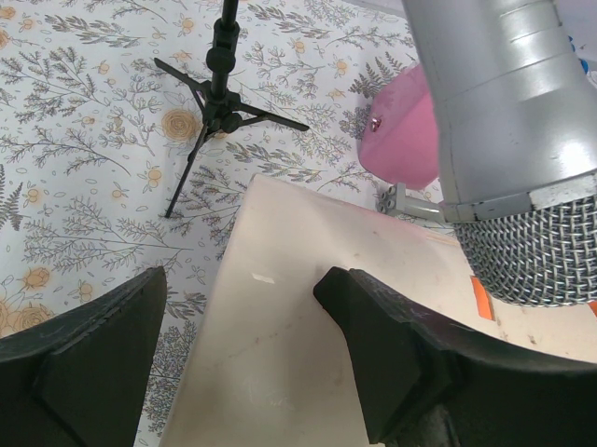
For the silver microphone located at (543, 171), what's the left/right correction for the gripper?
About 71mm to the right, I think.
